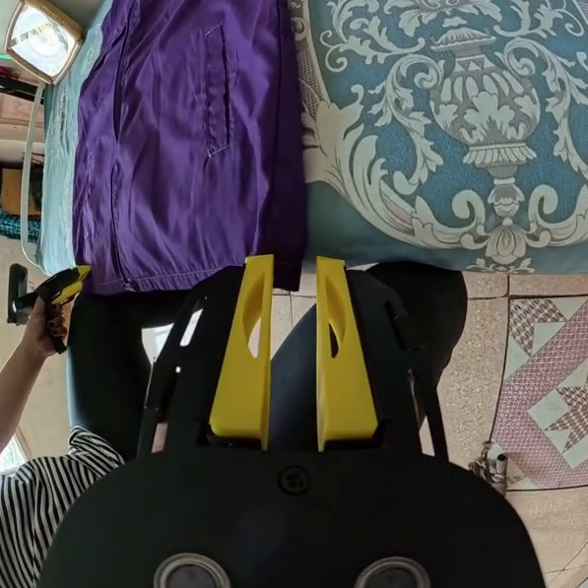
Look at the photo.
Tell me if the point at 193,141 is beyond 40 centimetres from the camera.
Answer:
no
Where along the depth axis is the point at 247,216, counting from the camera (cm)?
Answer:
Estimated at 20.2 centimetres.
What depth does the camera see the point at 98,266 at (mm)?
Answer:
It's roughly 399 millimetres from the lens.
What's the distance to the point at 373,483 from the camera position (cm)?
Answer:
Its depth is about 4.7 centimetres.
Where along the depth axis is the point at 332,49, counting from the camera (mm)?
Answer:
Estimated at 149 millimetres.
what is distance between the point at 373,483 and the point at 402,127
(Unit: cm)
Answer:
Around 16.8 centimetres.
